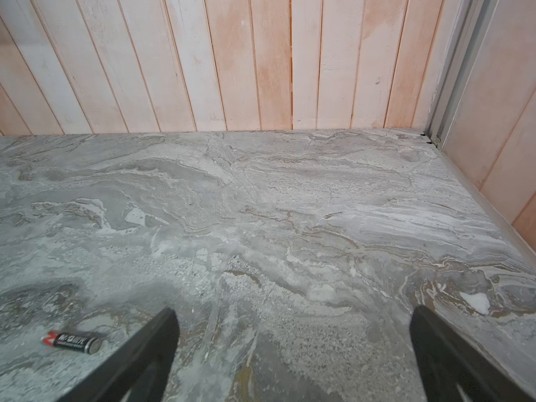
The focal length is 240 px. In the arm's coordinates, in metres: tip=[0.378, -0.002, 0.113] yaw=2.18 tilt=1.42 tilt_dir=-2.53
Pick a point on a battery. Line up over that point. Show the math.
Battery: pixel (86, 344)
Where the gripper would land: below the picture
Offset right in the picture ≈ -0.160 m
Offset up in the picture ≈ 0.038 m
Picture right, in the arm's axes = (cos(yaw), sin(yaw)) = (cos(2.18), sin(2.18)) = (-0.572, 0.820)
Picture up, in the arm's axes = (-sin(yaw), cos(yaw)) = (-0.820, -0.572)
Move = offset right × picture right + offset up × picture up = -0.160 × (-0.572, 0.820) + 0.038 × (-0.820, -0.572) = (0.060, -0.153) m
New position = tip + move = (0.378, -0.002) + (0.060, -0.153) = (0.438, -0.155) m
Length of the move = √(0.060² + (-0.153)²) = 0.164 m
Lined up before moving (within 0.02 m)? 0.164 ≥ 0.02, so no
